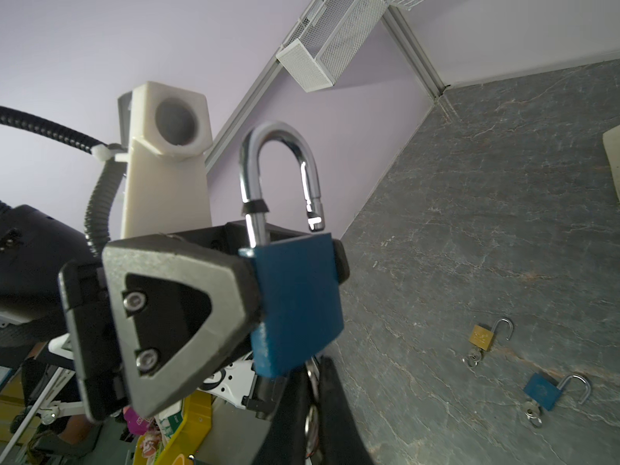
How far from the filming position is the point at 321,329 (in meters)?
0.086

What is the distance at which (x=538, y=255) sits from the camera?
358mm

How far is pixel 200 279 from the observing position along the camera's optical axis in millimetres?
79

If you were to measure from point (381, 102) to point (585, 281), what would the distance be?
0.577m

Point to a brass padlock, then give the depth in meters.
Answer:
[480, 336], 0.355 meters

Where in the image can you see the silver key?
(311, 418)

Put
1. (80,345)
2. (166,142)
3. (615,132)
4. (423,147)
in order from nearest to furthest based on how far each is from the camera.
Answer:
(80,345)
(166,142)
(615,132)
(423,147)

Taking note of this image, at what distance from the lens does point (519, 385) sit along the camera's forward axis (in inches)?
12.20

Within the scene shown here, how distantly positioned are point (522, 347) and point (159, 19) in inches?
31.08

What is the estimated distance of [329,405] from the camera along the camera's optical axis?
71 millimetres

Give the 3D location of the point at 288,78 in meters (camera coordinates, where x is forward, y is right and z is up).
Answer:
(0.614, -0.052, 0.346)

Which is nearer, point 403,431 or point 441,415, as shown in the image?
point 441,415

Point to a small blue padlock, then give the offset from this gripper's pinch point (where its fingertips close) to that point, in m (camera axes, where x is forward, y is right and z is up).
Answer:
(543, 390), offset (0.190, 0.252, -0.112)

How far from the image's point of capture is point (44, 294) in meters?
0.154

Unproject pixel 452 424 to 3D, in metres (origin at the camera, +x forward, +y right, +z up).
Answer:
(0.341, 0.182, -0.230)

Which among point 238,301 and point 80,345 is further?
point 80,345

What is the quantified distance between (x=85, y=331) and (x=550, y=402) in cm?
40.8

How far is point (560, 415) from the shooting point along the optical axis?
276 millimetres

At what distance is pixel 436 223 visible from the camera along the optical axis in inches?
20.08

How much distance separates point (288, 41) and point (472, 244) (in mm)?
547
